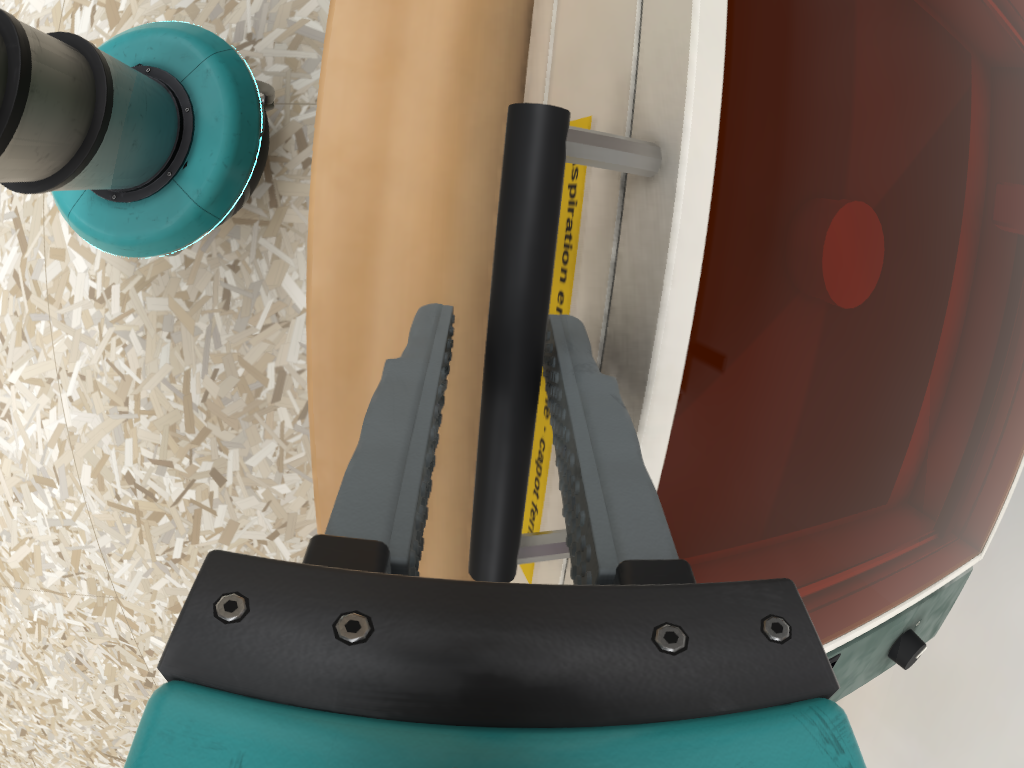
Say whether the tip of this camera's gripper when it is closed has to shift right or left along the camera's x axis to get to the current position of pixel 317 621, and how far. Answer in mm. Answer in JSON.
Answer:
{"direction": "left", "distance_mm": 18}

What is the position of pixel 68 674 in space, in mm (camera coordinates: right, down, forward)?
(-1495, 979, 1157)

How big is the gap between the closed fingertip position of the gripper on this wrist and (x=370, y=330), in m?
0.12

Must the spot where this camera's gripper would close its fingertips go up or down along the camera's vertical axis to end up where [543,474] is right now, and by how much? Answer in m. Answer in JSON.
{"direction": "down", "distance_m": 0.054}

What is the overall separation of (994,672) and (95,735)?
254.3 centimetres

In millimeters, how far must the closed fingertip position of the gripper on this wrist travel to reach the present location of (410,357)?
45

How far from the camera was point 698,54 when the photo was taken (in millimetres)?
115

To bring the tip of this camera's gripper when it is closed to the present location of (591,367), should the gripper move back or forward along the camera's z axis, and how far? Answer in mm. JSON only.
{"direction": "back", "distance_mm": 32}

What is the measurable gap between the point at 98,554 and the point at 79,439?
350mm

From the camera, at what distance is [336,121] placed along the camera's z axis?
22.5cm

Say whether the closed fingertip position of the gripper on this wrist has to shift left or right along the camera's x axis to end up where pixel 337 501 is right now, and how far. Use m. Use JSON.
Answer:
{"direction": "left", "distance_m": 0.025}

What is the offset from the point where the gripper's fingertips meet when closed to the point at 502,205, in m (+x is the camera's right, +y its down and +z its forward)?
(0.002, -0.029, -0.039)

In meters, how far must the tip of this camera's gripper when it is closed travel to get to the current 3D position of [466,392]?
0.13

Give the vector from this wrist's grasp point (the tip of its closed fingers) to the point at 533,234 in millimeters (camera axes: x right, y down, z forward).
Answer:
(9, -21, -41)

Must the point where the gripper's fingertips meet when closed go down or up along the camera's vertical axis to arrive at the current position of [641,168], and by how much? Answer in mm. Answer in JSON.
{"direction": "up", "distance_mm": 42}

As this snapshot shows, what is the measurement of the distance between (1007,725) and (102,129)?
3.857ft

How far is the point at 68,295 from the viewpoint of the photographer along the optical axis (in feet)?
2.90

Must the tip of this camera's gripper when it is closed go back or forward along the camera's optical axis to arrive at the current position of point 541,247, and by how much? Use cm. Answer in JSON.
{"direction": "back", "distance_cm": 3.9}

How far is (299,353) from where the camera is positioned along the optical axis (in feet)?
3.63

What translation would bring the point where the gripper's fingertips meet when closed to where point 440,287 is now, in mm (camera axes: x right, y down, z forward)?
(-33, -34, 103)
